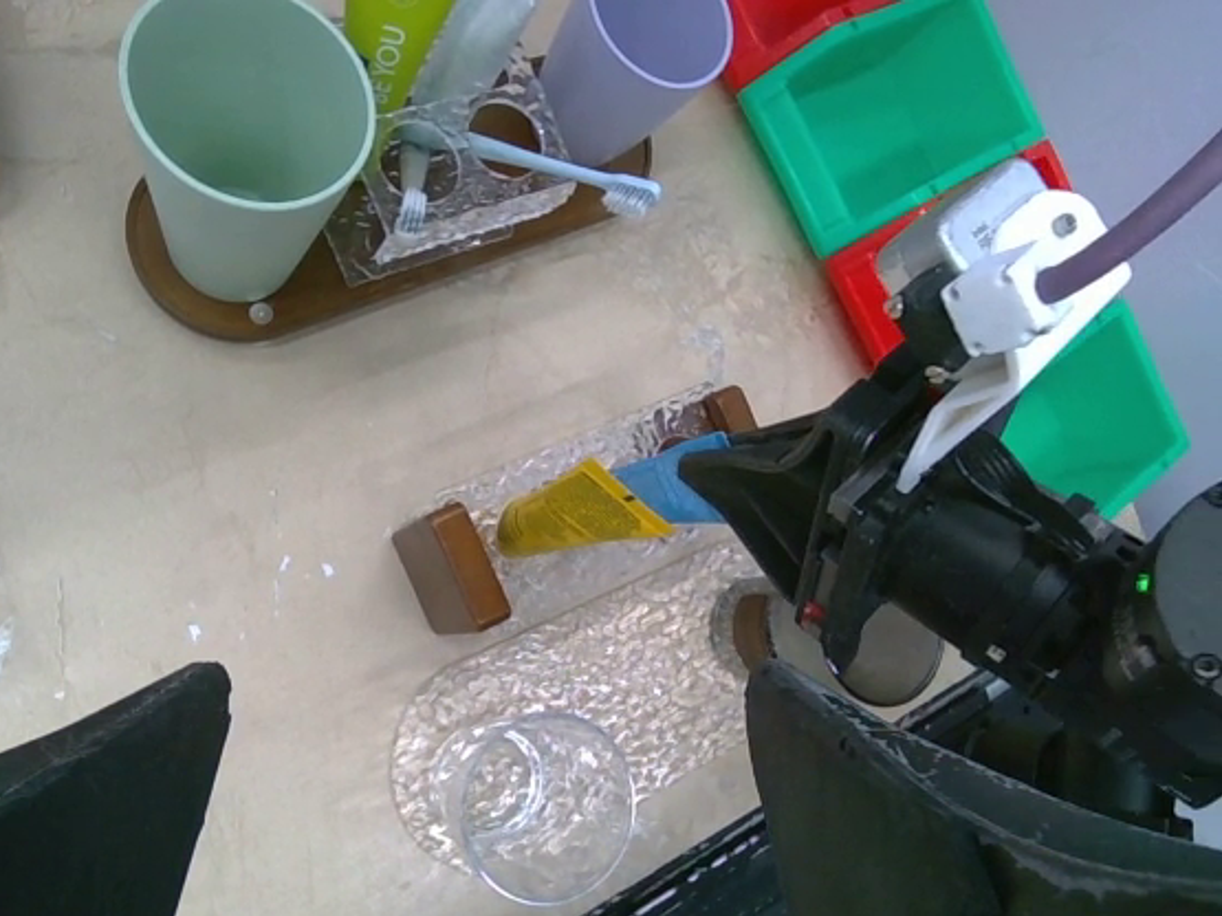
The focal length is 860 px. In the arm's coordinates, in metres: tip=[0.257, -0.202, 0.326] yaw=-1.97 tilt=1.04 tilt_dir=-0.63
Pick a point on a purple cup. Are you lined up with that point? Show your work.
Purple cup: at (622, 93)
Going straight down, the gripper lands at: (285, 681)
Offset right in the picture ≈ 0.131 m
Offset up in the picture ≈ 0.281 m
Picture right, in the arm's axes = (cos(yaw), sin(yaw)) = (cos(-1.97), sin(-1.97)) = (-0.389, -0.921)
Picture up, in the arm's axes = (-sin(yaw), cos(yaw)) = (0.921, -0.389)
Move = offset right × picture right + offset up × picture up = 0.131 × (-0.389, -0.921) + 0.281 × (0.921, -0.389) = (0.208, -0.230) m
New position = tip + move = (0.257, -0.202) + (0.208, -0.230) = (0.465, -0.432) m
Distance to move = √(0.208² + (-0.230)²) = 0.310 m
Lined up (within 0.02 m)? 0.310 ≥ 0.02, so no
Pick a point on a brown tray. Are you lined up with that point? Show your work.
Brown tray: at (313, 298)
Going straight down, the gripper lands at: (285, 681)
Offset right in the picture ≈ 0.001 m
Offset up in the picture ≈ 0.191 m
Picture right, in the arm's axes = (cos(yaw), sin(yaw)) = (cos(-1.97), sin(-1.97)) = (-0.389, -0.921)
Picture up, in the arm's axes = (-sin(yaw), cos(yaw)) = (0.921, -0.389)
Move = offset right × picture right + offset up × picture up = 0.001 × (-0.389, -0.921) + 0.191 × (0.921, -0.389) = (0.176, -0.075) m
New position = tip + move = (0.257, -0.202) + (0.176, -0.075) = (0.433, -0.277) m
Distance to move = √(0.176² + (-0.075)²) = 0.191 m
Lined up (within 0.02 m)? 0.191 ≥ 0.02, so no
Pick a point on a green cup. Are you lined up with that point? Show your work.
Green cup: at (249, 104)
Going straight down, the gripper lands at: (285, 681)
Offset right in the picture ≈ -0.038 m
Offset up in the picture ≈ 0.241 m
Picture right, in the arm's axes = (cos(yaw), sin(yaw)) = (cos(-1.97), sin(-1.97)) = (-0.389, -0.921)
Picture up, in the arm's axes = (-sin(yaw), cos(yaw)) = (0.921, -0.389)
Move = offset right × picture right + offset up × picture up = -0.038 × (-0.389, -0.921) + 0.241 × (0.921, -0.389) = (0.237, -0.059) m
New position = tip + move = (0.257, -0.202) + (0.237, -0.059) = (0.494, -0.261) m
Distance to move = √(0.237² + (-0.059)²) = 0.244 m
Lined up (within 0.02 m)? 0.244 ≥ 0.02, so no
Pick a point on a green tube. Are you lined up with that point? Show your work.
Green tube: at (393, 34)
Going straight down, the gripper lands at: (285, 681)
Offset right in the picture ≈ 0.013 m
Offset up in the picture ≈ 0.257 m
Picture right, in the arm's axes = (cos(yaw), sin(yaw)) = (cos(-1.97), sin(-1.97)) = (-0.389, -0.921)
Picture up, in the arm's axes = (-sin(yaw), cos(yaw)) = (0.921, -0.389)
Move = offset right × picture right + offset up × picture up = 0.013 × (-0.389, -0.921) + 0.257 × (0.921, -0.389) = (0.232, -0.112) m
New position = tip + move = (0.257, -0.202) + (0.232, -0.112) = (0.489, -0.314) m
Distance to move = √(0.232² + (-0.112)²) = 0.258 m
Lined up (within 0.02 m)? 0.258 ≥ 0.02, so no
